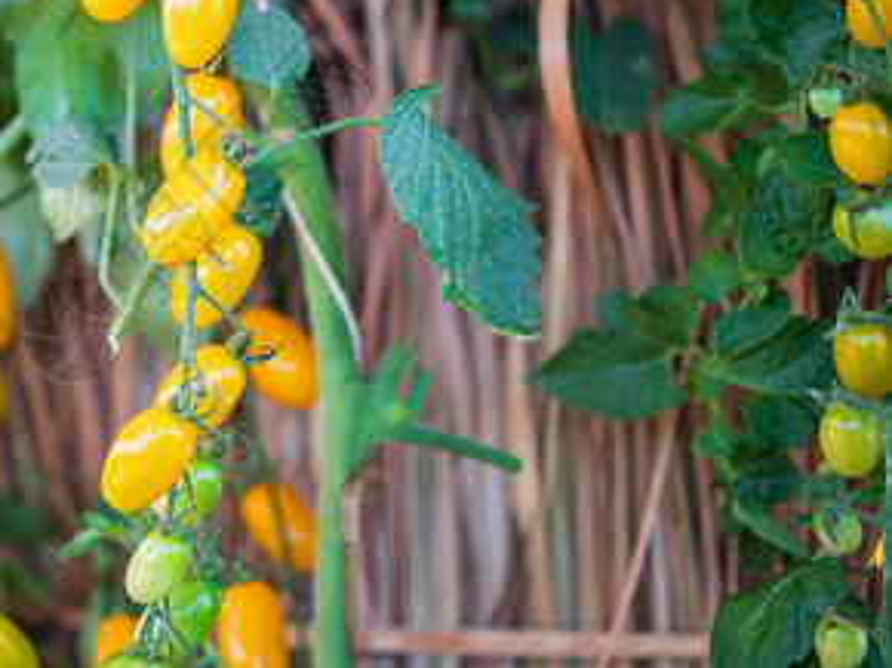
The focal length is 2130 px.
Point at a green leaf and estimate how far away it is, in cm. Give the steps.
Pixel: (462, 217)
Opposite edges: (392, 106), (533, 337)
Apparent size = √((533 − 392)² + (337 − 106)²) = 271 px
Physical size ≈ 7.3 cm
Depth = focal length × physical size ÷ apparent size = 2130 × 7.3 ÷ 271 = 57.4 cm
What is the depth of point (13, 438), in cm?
87.7
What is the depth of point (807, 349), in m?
0.637
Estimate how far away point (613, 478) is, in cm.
72.5
